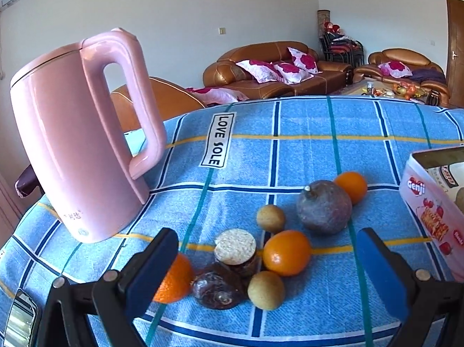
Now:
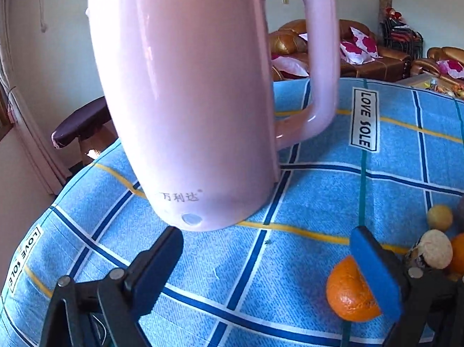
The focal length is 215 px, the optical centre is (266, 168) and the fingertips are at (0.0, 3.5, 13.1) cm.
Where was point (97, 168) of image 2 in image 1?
[38, 205]
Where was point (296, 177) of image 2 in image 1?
[157, 198]
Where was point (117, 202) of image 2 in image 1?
[50, 228]
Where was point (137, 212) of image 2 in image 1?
[62, 234]
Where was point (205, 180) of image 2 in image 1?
[85, 208]
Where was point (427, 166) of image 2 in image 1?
[278, 171]
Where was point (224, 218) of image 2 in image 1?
[103, 232]
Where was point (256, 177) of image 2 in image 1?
[116, 203]
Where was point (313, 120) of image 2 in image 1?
[147, 158]
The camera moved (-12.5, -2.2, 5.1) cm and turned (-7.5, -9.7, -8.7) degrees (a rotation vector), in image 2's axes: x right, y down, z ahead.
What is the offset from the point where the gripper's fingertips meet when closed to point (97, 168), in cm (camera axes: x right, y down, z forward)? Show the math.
In image 1: (38, 205)
Lens distortion: too large to triangulate
Depth ≈ 19.9 cm
Right of the camera ≈ -20.1 cm
Down from the camera ≈ 0.0 cm
Offset = (right, down, depth) - fingertips = (-20.1, 0.0, 19.9) - (0.0, 3.5, 13.1) = (-20.1, -3.5, 6.8) cm
Between the fingers? no
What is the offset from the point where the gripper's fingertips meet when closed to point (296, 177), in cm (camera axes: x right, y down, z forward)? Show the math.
In image 1: (157, 198)
Lens distortion: too large to triangulate
Depth ≈ 21.2 cm
Right of the camera = (x - centre x) × depth / focal length = (296 - 266) × 21.2 / 215 = 3.0 cm
Down from the camera = (y - centre y) × depth / focal length = (177 - 168) × 21.2 / 215 = 0.9 cm
Offset = (right, down, depth) - fingertips = (3.0, 0.9, 21.2) - (0.0, 3.5, 13.1) = (3.0, -2.6, 8.1) cm
Between the fingers? no
